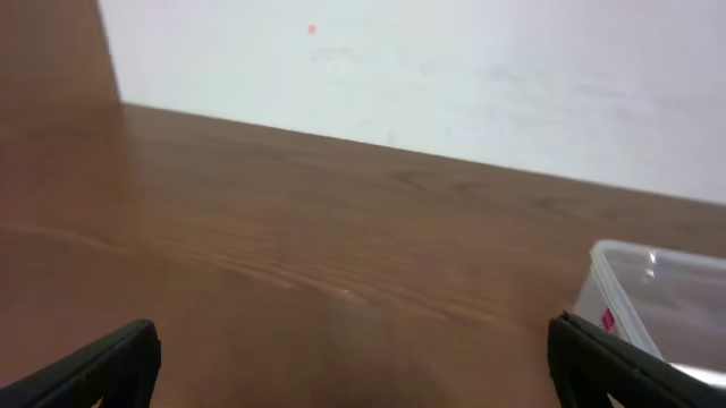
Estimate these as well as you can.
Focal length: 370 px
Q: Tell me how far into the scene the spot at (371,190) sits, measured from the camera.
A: Depth: 49.7cm.
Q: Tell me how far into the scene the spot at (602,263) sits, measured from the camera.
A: Depth: 24.8cm.
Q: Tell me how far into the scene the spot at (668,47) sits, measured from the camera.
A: Depth: 48.8cm.
